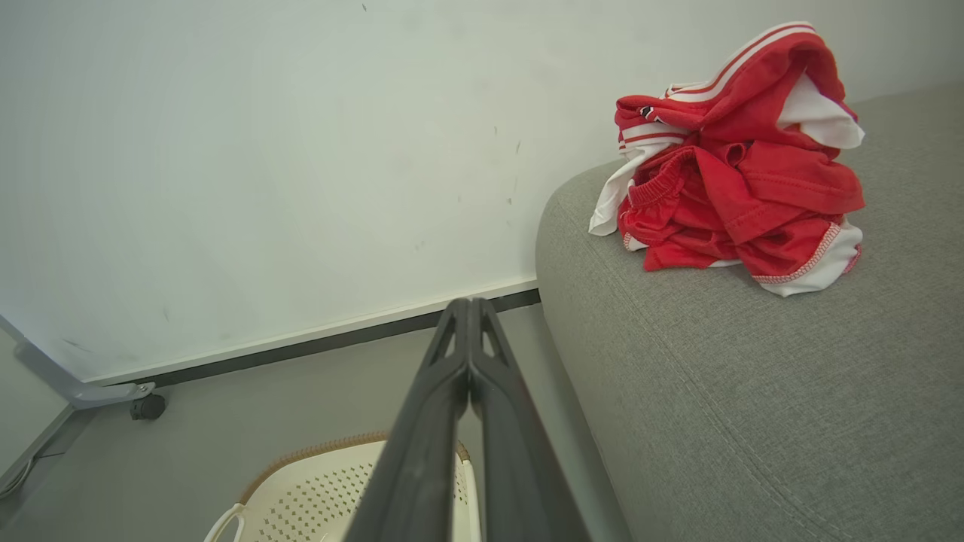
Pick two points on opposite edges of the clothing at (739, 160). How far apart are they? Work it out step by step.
Real span ≈ 15.8 cm
Edges: (719, 267), (764, 32)
Span in the image = √((764 − 719)² + (267 − 32)²) = 239 px
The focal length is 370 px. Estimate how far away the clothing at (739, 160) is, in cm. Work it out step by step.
Depth = focal length × real span ÷ span in the image = 370 × 15.8 ÷ 239 = 24.5 cm
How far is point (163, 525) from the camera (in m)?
0.594
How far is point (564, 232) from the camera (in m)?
0.456
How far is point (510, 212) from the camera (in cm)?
68.9
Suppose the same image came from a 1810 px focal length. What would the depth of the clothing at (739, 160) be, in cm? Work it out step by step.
Depth = focal length × real span ÷ span in the image = 1810 × 15.8 ÷ 239 = 119.7 cm
